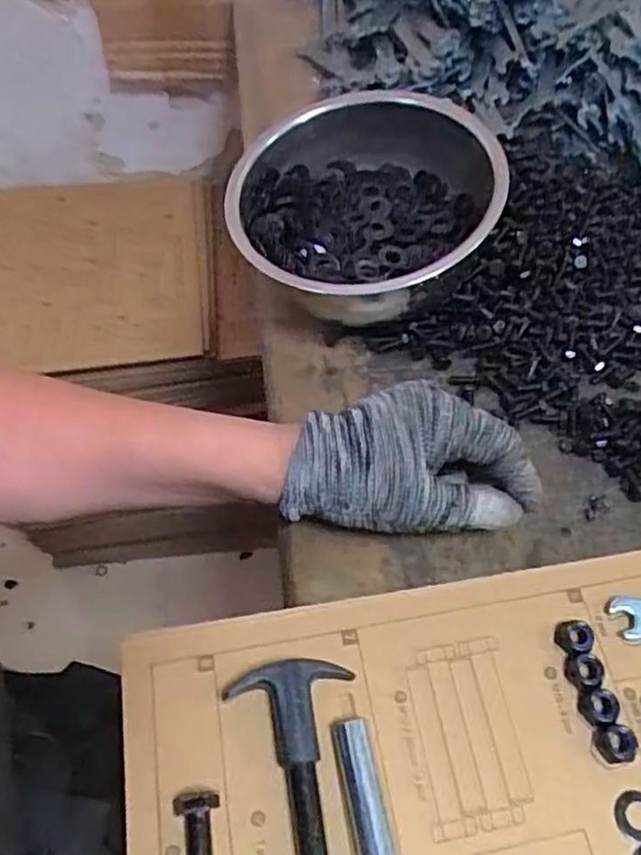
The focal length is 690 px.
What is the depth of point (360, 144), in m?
0.410
